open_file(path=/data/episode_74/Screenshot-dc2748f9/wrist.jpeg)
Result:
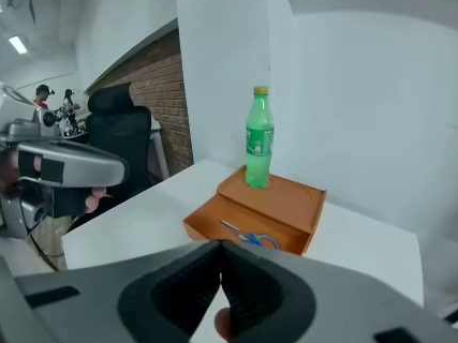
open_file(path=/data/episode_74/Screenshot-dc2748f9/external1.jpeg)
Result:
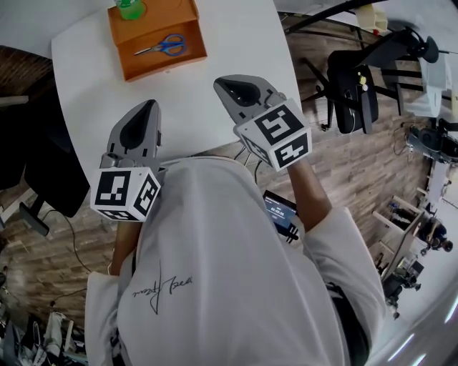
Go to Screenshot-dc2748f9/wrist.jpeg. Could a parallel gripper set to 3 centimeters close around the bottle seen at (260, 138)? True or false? false
